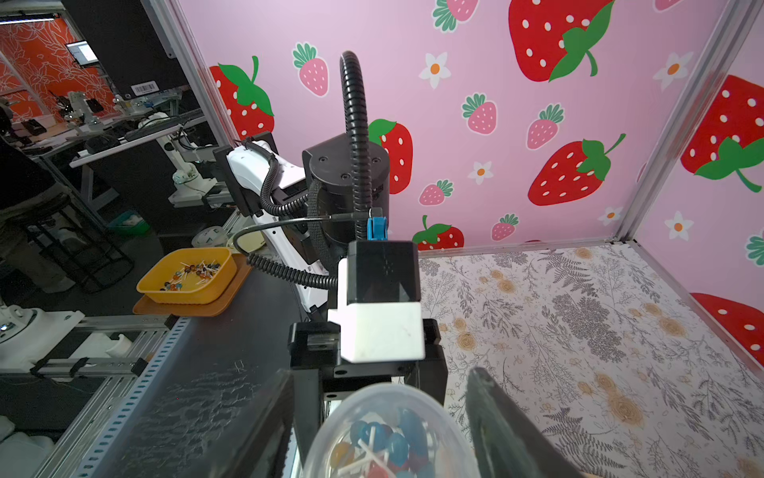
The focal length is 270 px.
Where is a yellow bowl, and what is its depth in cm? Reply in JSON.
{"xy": [194, 292], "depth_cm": 70.1}
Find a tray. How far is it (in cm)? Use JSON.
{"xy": [144, 307], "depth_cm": 75.7}
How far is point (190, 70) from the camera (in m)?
0.557
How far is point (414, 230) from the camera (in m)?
0.807
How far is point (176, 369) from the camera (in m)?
0.615
